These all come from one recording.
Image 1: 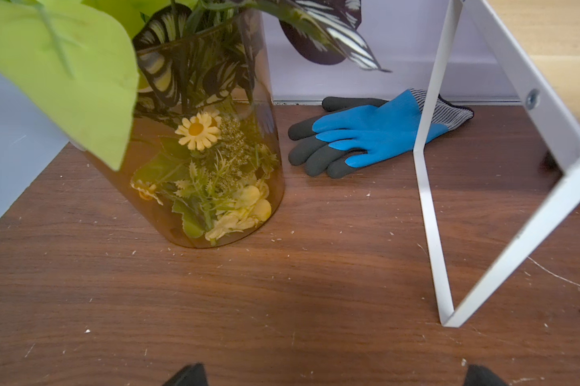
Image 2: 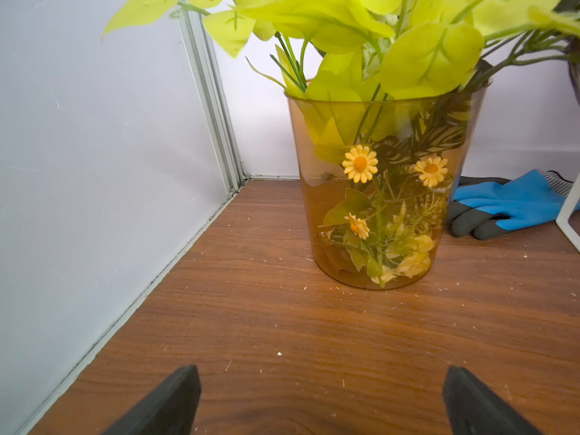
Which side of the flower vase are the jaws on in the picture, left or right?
left

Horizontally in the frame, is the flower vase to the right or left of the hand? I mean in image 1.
left

